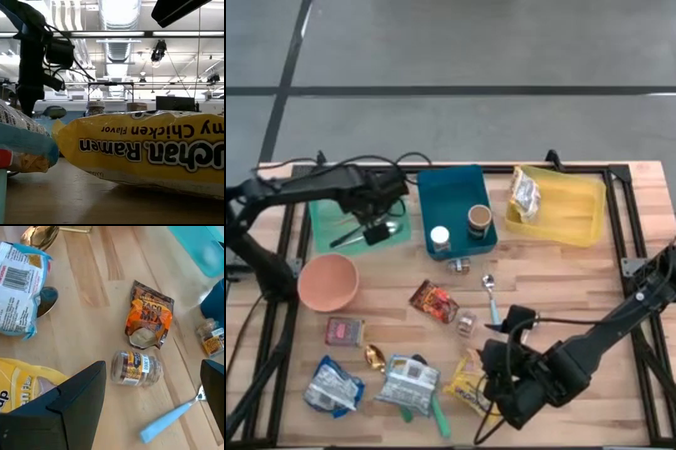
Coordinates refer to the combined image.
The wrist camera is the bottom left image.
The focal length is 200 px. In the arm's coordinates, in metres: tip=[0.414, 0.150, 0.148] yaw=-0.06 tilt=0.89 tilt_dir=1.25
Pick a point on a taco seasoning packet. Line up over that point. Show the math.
Taco seasoning packet: at (149, 316)
Where the gripper would land: (107, 410)
Offset right in the image ≈ 0.047 m
Offset up in the image ≈ 0.129 m
Image right, in the arm's axes = (cos(yaw), sin(yaw)) = (cos(-0.06), sin(-0.06)) = (0.998, -0.060)
Image up, in the arm's axes = (-sin(yaw), cos(yaw)) = (0.060, 0.998)
Move = offset right × image right + offset up × image up = 0.047 × (0.998, -0.060) + 0.129 × (0.060, 0.998) = (0.055, 0.126) m
New position = tip + move = (0.414, 0.150) + (0.055, 0.126) = (0.469, 0.276) m
Length of the move = √(0.055² + 0.126²) = 0.137 m
Lined up before moving (within 0.02 m)? 0.137 ≥ 0.02, so no
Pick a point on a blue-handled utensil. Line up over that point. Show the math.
Blue-handled utensil: at (168, 419)
Where the gripper would land: (107, 410)
Offset right in the image ≈ 0.078 m
Offset up in the image ≈ -0.008 m
Image right, in the arm's axes = (cos(yaw), sin(yaw)) = (cos(-0.06), sin(-0.06)) = (0.998, -0.060)
Image up, in the arm's axes = (-sin(yaw), cos(yaw)) = (0.060, 0.998)
Move = offset right × image right + offset up × image up = 0.078 × (0.998, -0.060) + (-0.008) × (0.060, 0.998) = (0.077, -0.013) m
New position = tip + move = (0.414, 0.150) + (0.077, -0.013) = (0.491, 0.137) m
Length of the move = √(0.077² + (-0.013)²) = 0.078 m
Lined up before moving (within 0.02 m)? 0.078 ≥ 0.02, so no
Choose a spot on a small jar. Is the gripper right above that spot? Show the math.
Small jar: at (135, 368)
Where the gripper would land: (107, 410)
Offset right in the image ≈ 0.023 m
Offset up in the image ≈ 0.041 m
Image right, in the arm's axes = (cos(yaw), sin(yaw)) = (cos(-0.06), sin(-0.06)) = (0.998, -0.060)
Image up, in the arm's axes = (-sin(yaw), cos(yaw)) = (0.060, 0.998)
Move = offset right × image right + offset up × image up = 0.023 × (0.998, -0.060) + 0.041 × (0.060, 0.998) = (0.025, 0.040) m
New position = tip + move = (0.414, 0.150) + (0.025, 0.040) = (0.439, 0.190) m
Length of the move = √(0.025² + 0.040²) = 0.047 m
Lined up (within 0.02 m)? 0.047 ≥ 0.02, so no
